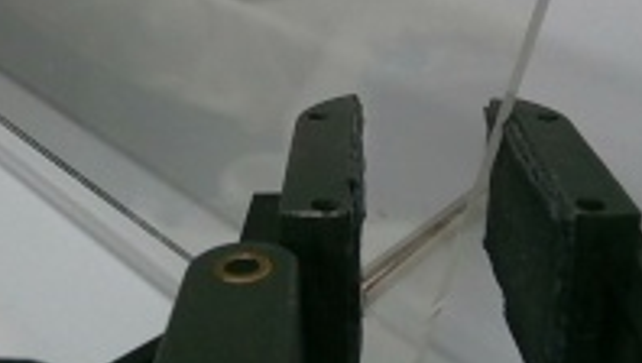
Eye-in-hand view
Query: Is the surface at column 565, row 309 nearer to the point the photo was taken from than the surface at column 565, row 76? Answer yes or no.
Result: yes
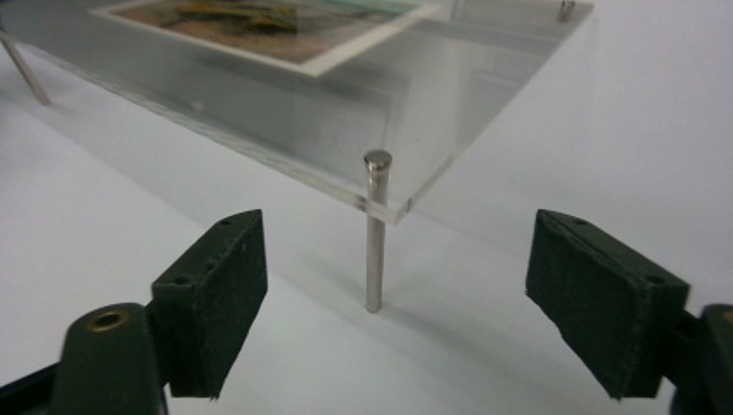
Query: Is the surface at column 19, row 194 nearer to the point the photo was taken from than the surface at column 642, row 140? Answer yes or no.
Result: no
